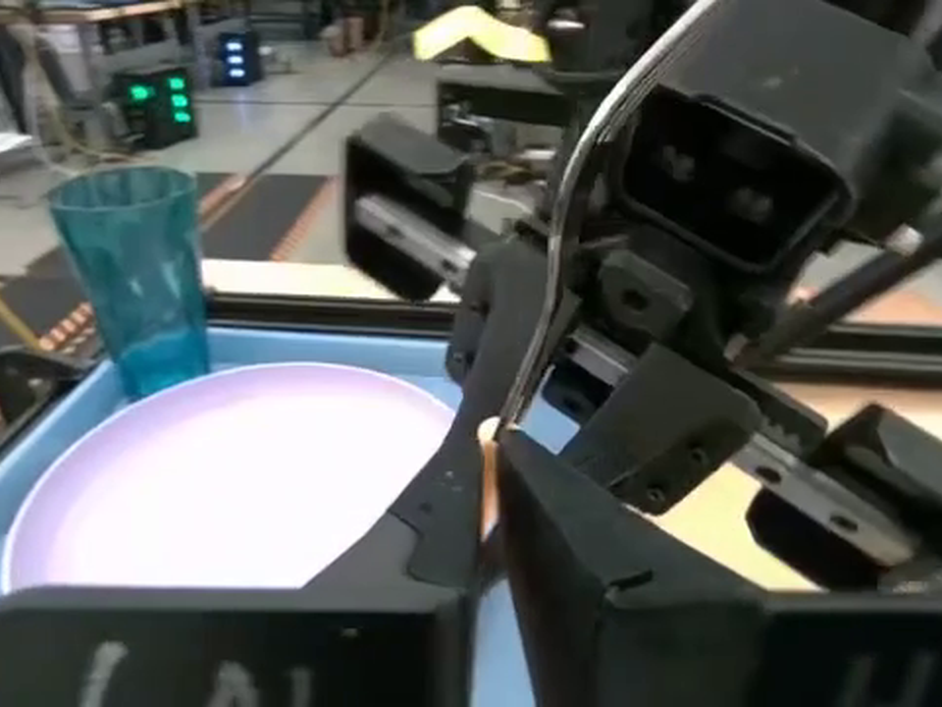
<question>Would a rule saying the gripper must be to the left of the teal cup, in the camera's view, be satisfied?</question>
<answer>no</answer>
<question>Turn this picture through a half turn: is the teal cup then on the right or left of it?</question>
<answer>right</answer>
